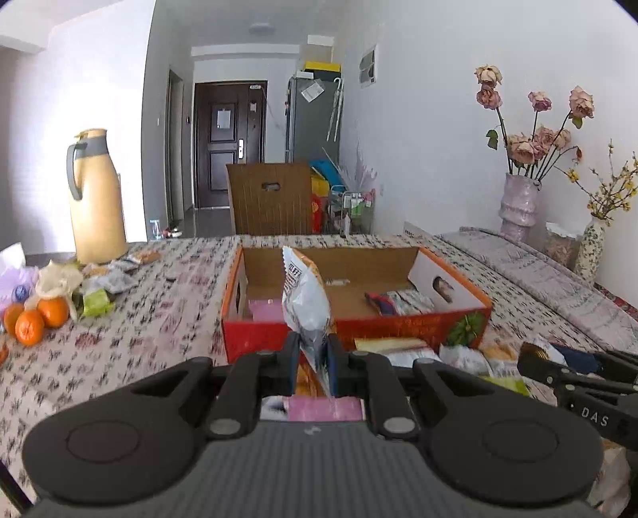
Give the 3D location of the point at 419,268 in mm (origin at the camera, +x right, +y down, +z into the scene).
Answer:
(192, 3, 521)

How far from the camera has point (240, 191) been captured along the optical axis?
3.972 feet

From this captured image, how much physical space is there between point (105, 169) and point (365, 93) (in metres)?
2.267

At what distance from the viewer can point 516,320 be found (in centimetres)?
42.0

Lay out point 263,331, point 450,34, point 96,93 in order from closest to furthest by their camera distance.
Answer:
point 263,331, point 450,34, point 96,93

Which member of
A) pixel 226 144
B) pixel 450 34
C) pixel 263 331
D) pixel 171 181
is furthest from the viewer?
pixel 226 144

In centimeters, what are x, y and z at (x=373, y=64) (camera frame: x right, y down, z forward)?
(47.6, -161.2, 195.2)

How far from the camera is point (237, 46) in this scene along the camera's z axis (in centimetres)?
348.9

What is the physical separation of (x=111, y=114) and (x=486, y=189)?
9.760ft

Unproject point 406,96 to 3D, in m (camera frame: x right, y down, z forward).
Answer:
(0.575, -1.061, 1.580)

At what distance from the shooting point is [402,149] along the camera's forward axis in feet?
5.690

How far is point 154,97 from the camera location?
240.0cm

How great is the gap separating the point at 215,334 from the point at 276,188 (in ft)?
3.328

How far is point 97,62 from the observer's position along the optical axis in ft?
5.783

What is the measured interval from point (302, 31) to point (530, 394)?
4.328 meters

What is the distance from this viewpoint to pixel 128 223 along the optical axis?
2.466m

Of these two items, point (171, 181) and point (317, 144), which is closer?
point (317, 144)

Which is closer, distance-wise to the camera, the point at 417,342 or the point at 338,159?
the point at 417,342

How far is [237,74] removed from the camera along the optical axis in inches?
153.83

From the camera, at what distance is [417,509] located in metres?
0.034

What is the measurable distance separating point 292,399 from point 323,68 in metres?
3.451

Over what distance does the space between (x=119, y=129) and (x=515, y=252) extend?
3018mm

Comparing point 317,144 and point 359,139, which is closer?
point 359,139
